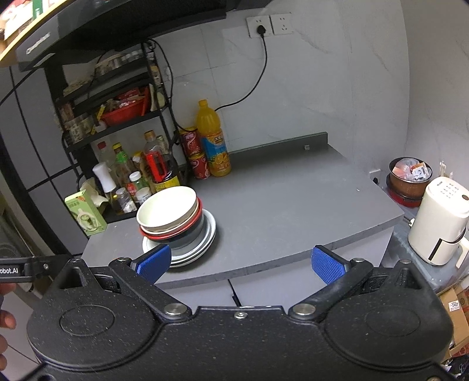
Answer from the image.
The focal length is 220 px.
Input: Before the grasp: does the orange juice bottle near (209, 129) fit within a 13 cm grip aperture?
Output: yes
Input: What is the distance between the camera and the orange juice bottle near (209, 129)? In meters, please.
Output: 0.688 m
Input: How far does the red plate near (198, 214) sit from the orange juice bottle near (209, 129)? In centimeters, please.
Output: 33.8 cm
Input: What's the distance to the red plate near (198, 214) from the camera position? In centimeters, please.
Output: 47.1 cm
